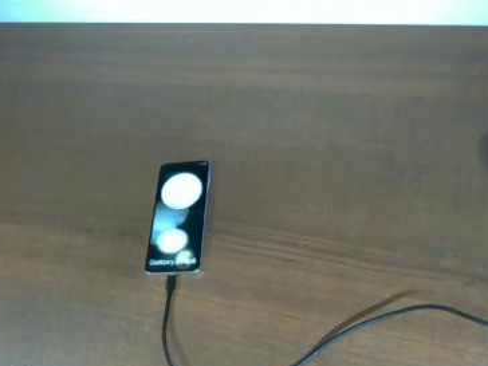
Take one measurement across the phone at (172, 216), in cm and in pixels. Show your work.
Physical span: about 7.0 cm
Edge pixels: (153, 214), (204, 220)
Apparent span = sqrt((204 - 153)^2 + (220 - 214)^2) = 51 px
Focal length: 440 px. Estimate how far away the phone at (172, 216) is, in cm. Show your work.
Distance from the camera = focal length * physical span / apparent span = 440 * 7.0 / 51 = 60.4 cm
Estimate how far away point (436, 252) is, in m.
0.492
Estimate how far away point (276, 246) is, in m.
0.529
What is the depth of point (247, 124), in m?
0.631
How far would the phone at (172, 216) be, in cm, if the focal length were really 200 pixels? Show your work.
Distance from the camera = focal length * physical span / apparent span = 200 * 7.0 / 51 = 27.5 cm
